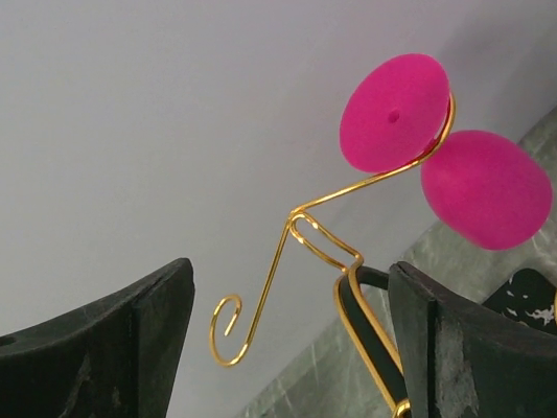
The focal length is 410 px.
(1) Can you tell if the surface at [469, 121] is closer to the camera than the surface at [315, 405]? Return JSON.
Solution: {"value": true}
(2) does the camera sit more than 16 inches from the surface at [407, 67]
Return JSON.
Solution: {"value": false}
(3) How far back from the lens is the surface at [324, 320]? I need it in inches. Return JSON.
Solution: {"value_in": 23.6}
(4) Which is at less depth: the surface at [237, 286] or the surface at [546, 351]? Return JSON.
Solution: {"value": "surface at [546, 351]"}
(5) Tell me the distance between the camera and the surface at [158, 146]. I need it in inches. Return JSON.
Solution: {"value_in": 13.5}
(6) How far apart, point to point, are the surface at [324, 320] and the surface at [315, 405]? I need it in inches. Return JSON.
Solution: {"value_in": 4.8}
